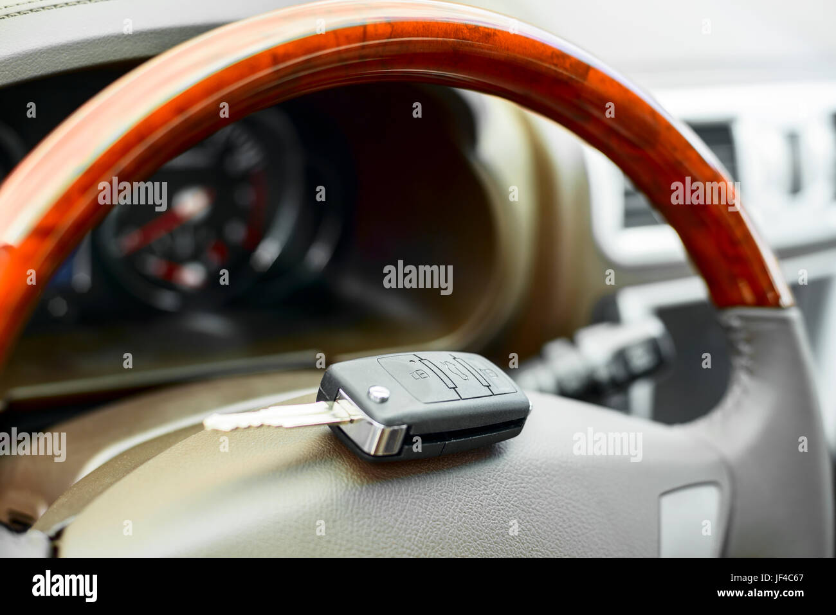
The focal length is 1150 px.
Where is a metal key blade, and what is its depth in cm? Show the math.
Pixel: (287, 416)
Endpoints: (203, 423), (362, 412)
Apparent span = sqrt((362 - 203)^2 + (423 - 412)^2) = 159 px
Real span: about 6.1 cm
Distance = focal length * real span / apparent span = 1150 * 6.1 / 159 = 44.1 cm
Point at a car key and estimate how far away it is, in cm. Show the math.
Pixel: (404, 406)
Endpoints: (203, 421), (527, 398)
Apparent span = sqrt((527 - 203)^2 + (421 - 398)^2) = 325 px
Real span: about 12.9 cm
Distance = focal length * real span / apparent span = 1150 * 12.9 / 325 = 45.6 cm
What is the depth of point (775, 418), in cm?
53.6
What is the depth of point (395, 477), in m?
0.46
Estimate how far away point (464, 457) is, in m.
0.47
